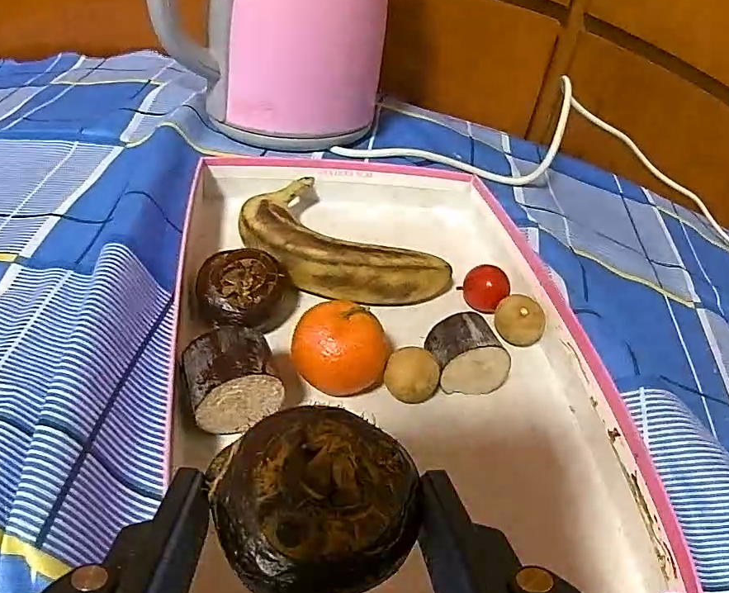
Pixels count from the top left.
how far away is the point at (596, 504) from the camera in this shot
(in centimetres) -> Approx. 19.5 cm.
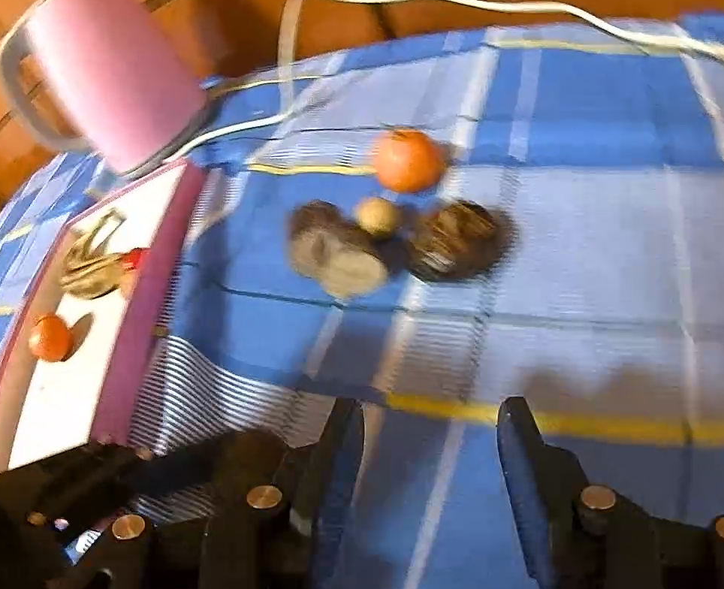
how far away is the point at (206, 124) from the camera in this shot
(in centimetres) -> Approx. 46.1 cm.
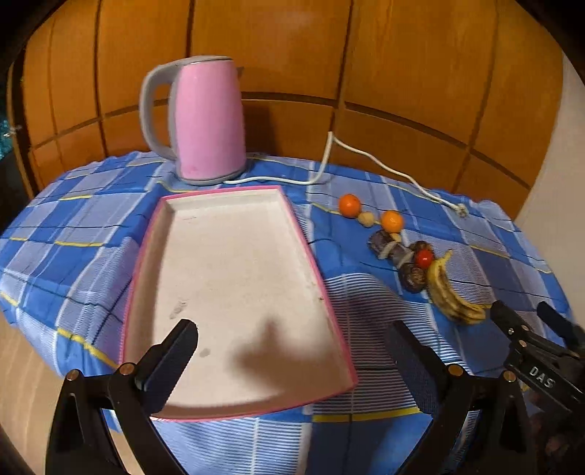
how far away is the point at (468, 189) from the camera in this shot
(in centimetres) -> Approx. 49.7 cm.
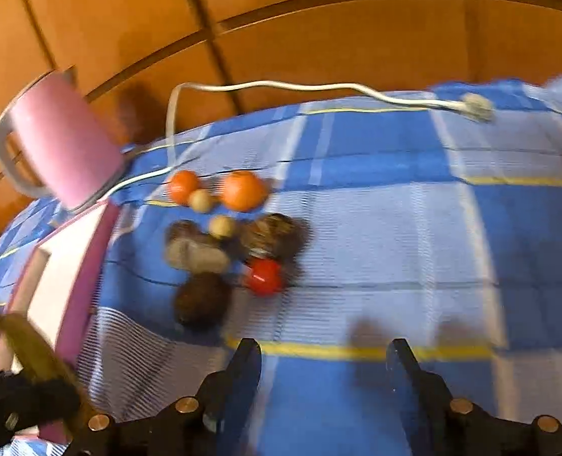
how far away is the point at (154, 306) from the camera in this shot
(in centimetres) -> Approx. 23.7 cm.
